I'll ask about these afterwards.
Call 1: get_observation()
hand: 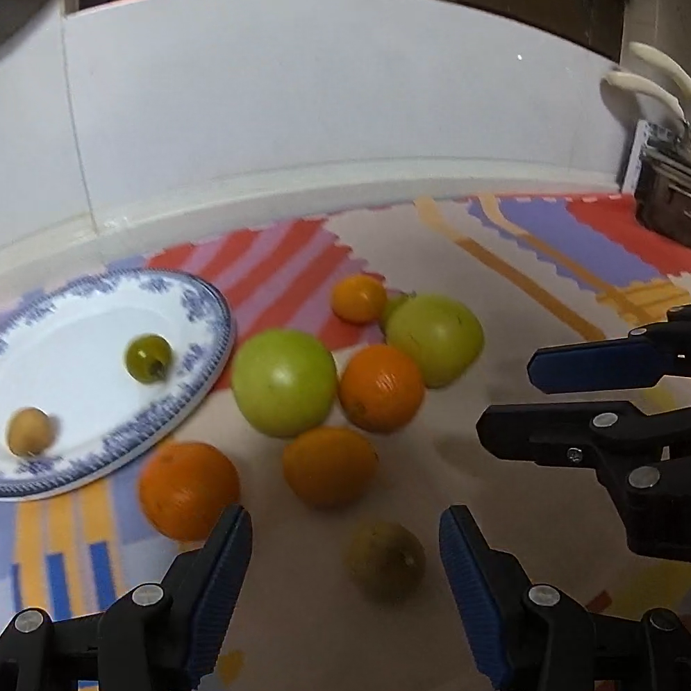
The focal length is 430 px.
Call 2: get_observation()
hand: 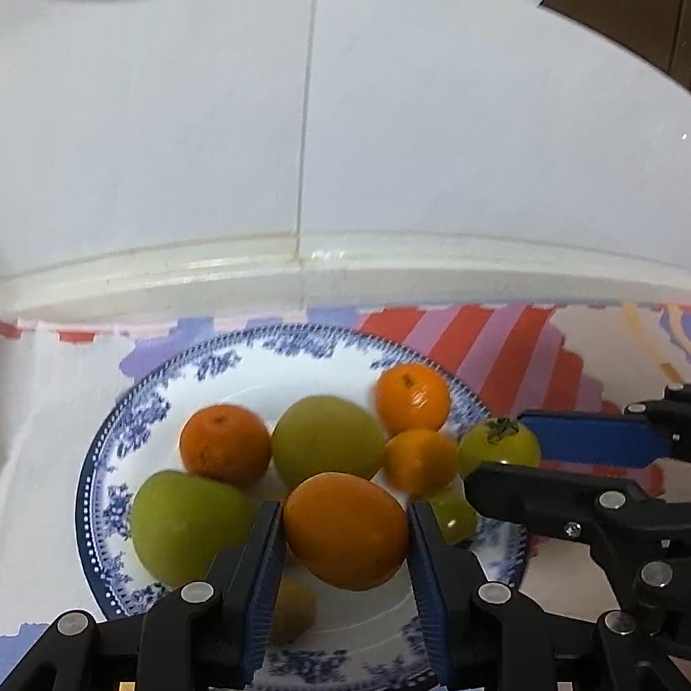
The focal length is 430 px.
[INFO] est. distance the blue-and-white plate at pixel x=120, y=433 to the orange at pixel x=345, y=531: 152 mm.
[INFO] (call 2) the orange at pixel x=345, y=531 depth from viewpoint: 104 mm.
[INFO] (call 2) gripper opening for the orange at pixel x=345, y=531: 34 mm.
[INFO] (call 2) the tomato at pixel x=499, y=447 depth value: 148 mm.
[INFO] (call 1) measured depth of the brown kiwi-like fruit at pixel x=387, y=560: 139 mm.
